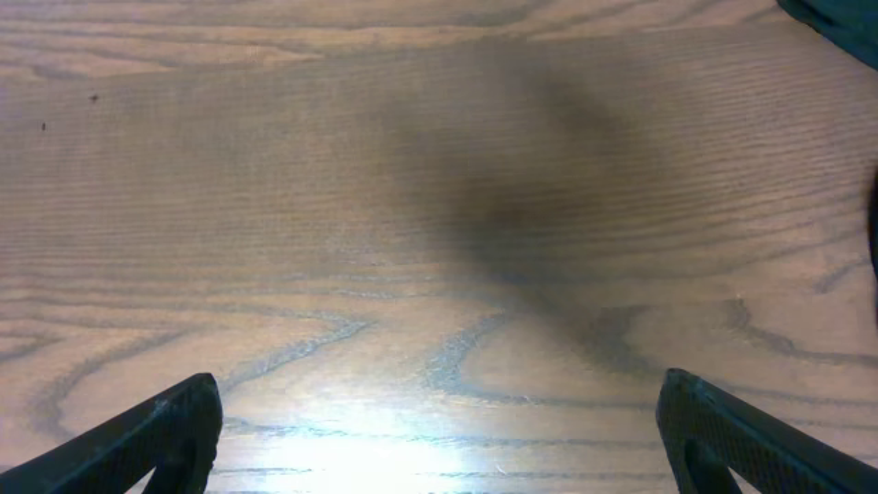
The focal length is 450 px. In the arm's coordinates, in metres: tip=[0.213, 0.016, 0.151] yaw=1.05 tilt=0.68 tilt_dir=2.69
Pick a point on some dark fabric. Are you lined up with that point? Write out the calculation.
Dark fabric: at (855, 34)
Where the gripper would land if lowered vertically: (450, 377)
Offset right in the image ~ 0.254 m
Offset up in the image ~ 0.209 m
Image right, in the arm's axes = (cos(yaw), sin(yaw)) = (cos(1.05), sin(1.05)) = (0.498, 0.867)
Image up, in the arm's axes = (-sin(yaw), cos(yaw)) = (-0.867, 0.498)
Move = offset right * image right + offset up * image up = 0.254 * (0.498, 0.867) + 0.209 * (-0.867, 0.498) = (-0.055, 0.324) m
Goal = tip + move = (0.213, 0.016) + (-0.055, 0.324) = (0.158, 0.340) m
Distance to move = sqrt((-0.055)**2 + 0.324**2) = 0.329 m
Lined up (within 0.02 m)? 0.329 >= 0.02, so no
